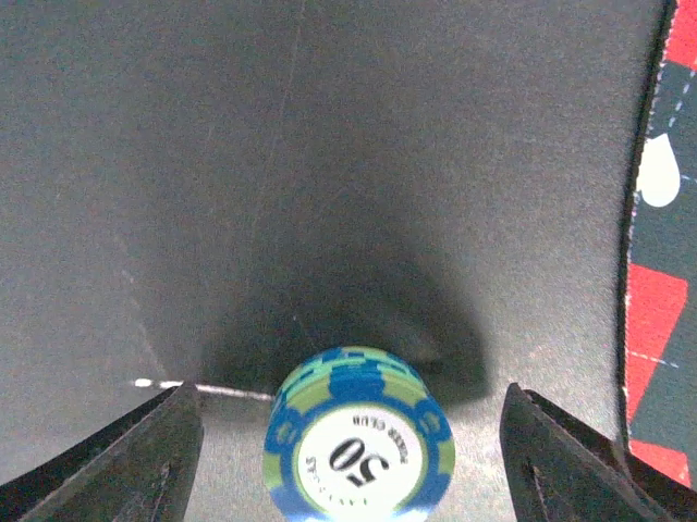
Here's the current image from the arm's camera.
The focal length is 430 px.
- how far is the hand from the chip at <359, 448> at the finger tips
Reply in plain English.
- About 12 millimetres.
